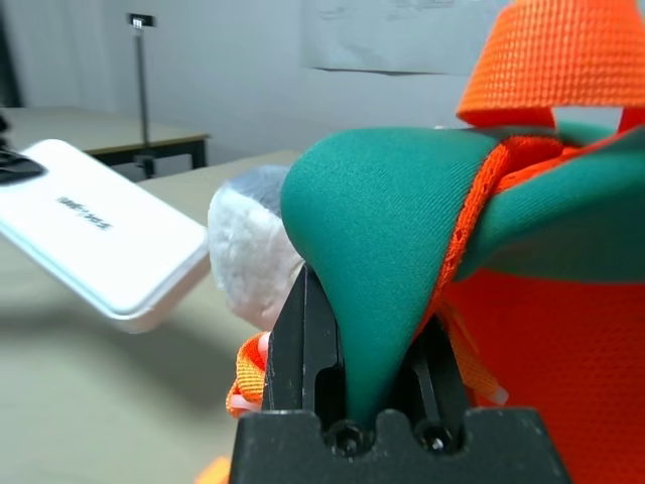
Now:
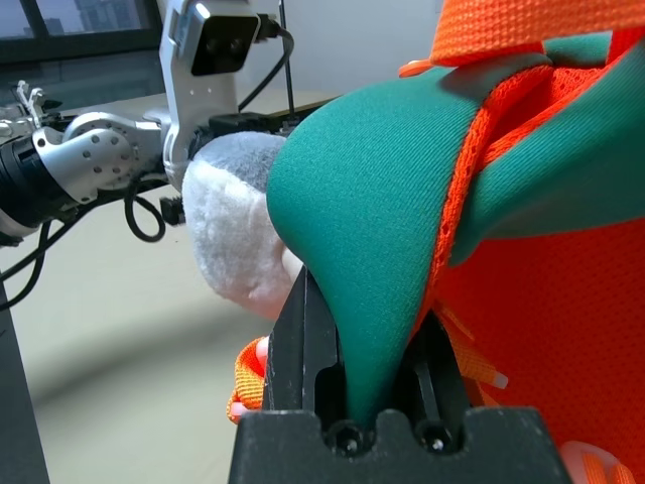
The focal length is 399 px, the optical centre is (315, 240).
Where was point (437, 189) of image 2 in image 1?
moved
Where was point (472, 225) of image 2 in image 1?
on the gripper
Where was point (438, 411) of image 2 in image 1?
on the gripper
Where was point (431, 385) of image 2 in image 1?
on the gripper
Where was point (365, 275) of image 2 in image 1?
moved
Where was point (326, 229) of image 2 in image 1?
moved
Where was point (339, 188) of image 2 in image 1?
moved
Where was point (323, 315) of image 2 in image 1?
on the gripper
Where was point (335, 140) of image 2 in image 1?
moved
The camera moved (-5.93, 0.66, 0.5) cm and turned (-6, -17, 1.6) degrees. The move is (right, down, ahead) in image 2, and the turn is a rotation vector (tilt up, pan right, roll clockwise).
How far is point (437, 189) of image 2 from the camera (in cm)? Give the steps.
In image 1: it moved, so can't triangulate
Depth ≈ 6.9 cm
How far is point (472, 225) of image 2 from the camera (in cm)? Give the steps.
In image 1: it moves with the camera, so can't triangulate
Depth ≈ 7.1 cm
